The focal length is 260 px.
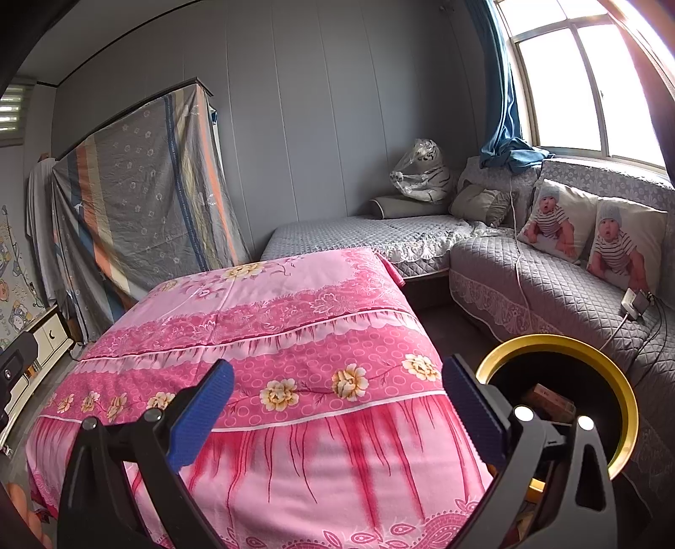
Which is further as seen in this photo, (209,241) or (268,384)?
(209,241)

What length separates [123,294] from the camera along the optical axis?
4.557 feet

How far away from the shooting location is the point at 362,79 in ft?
5.288

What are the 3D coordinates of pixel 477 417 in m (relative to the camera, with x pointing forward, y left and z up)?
(0.072, -0.049, -0.045)

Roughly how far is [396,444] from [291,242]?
4.379 feet

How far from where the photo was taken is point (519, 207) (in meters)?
1.239

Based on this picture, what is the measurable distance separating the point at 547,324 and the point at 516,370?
1.565 feet

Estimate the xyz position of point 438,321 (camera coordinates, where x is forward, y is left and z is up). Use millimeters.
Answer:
(1301, -537, -182)

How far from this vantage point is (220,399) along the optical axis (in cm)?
9.4

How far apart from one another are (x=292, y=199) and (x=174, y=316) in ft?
5.369

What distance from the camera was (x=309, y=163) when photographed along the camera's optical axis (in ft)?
6.061

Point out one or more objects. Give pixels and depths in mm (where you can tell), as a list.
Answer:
- grey sofa (548, 287): 617 mm
- brown cardboard box (548, 400)

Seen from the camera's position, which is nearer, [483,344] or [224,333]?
[224,333]

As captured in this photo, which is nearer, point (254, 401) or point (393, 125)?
point (254, 401)

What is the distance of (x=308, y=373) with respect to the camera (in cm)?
29.4

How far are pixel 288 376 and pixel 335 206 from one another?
74.17 inches

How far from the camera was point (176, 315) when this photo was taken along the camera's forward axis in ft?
1.616

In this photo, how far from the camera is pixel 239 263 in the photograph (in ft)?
5.168
